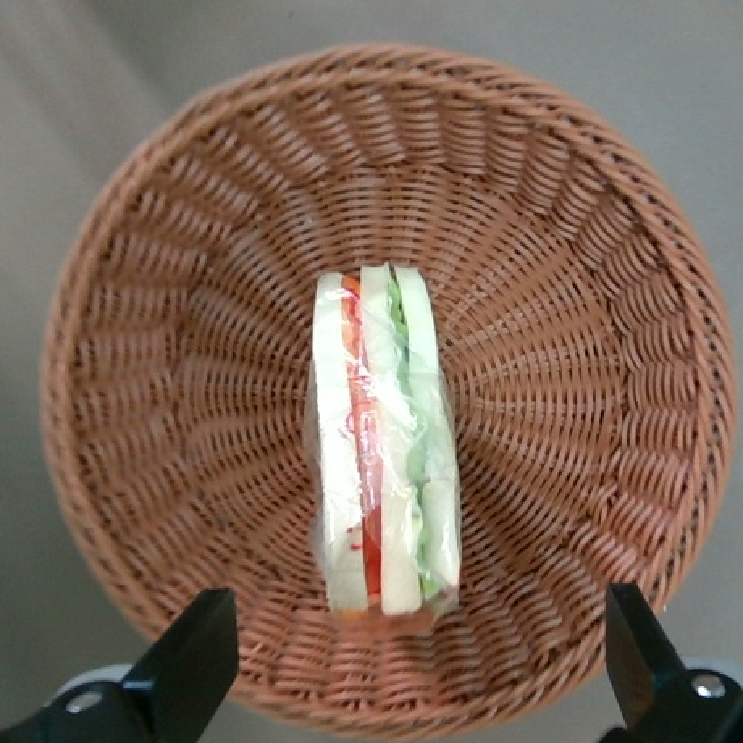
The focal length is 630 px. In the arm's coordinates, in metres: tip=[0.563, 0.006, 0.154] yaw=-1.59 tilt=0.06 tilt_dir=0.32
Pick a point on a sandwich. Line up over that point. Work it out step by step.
Sandwich: pixel (383, 449)
Going straight down, the gripper lands at: (428, 509)
Gap right in the picture ≈ -0.015 m
Gap up in the picture ≈ 0.020 m
Picture right, in the arm's axes = (cos(yaw), sin(yaw)) = (cos(-1.59), sin(-1.59)) = (-0.019, -1.000)
Picture up, in the arm's axes = (-sin(yaw), cos(yaw)) = (1.000, -0.019)
Move = gap right · picture right + gap up · picture up = -0.015 · (-0.019, -1.000) + 0.020 · (1.000, -0.019) = (0.020, 0.015) m
New position = tip + move = (0.563, 0.006) + (0.020, 0.015) = (0.583, 0.021) m
Distance to move = √(0.020² + 0.015²) = 0.025 m
Lined up before moving (within 0.02 m)? 0.025 ≥ 0.02, so no
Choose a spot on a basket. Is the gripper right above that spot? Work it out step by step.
Basket: pixel (588, 273)
Going straight down, the gripper lands at: (428, 509)
Gap right in the picture ≈ 0.067 m
Gap up in the picture ≈ 0.079 m
Picture right, in the arm's axes = (cos(yaw), sin(yaw)) = (cos(-1.59), sin(-1.59)) = (-0.019, -1.000)
Picture up, in the arm's axes = (-sin(yaw), cos(yaw)) = (1.000, -0.019)
Move = gap right · picture right + gap up · picture up = 0.067 · (-0.019, -1.000) + 0.079 · (1.000, -0.019) = (0.078, -0.069) m
New position = tip + move = (0.563, 0.006) + (0.078, -0.069) = (0.641, -0.063) m
Distance to move = √(0.078² + (-0.069)²) = 0.104 m
Lined up (within 0.02 m)? 0.104 ≥ 0.02, so no
